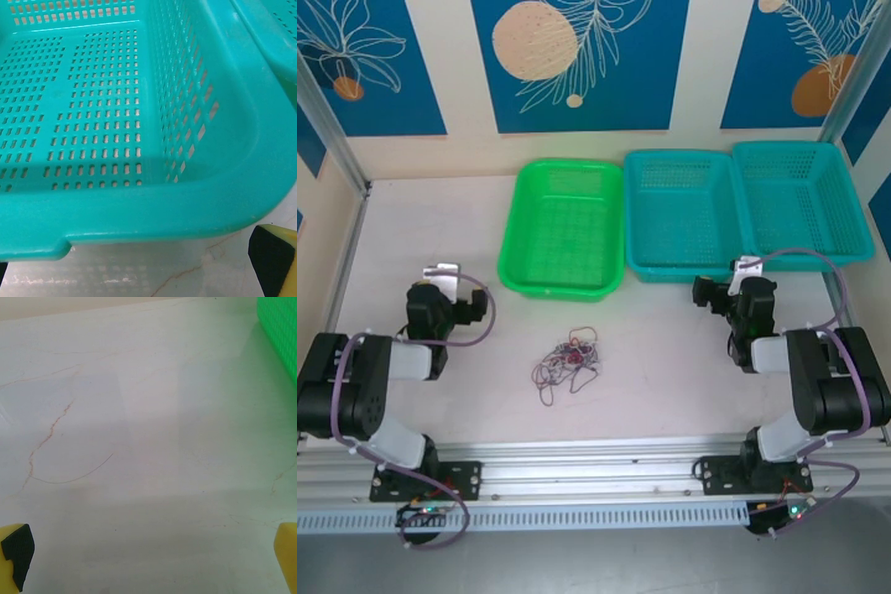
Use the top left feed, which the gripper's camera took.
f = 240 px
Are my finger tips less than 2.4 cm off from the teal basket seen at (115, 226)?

no

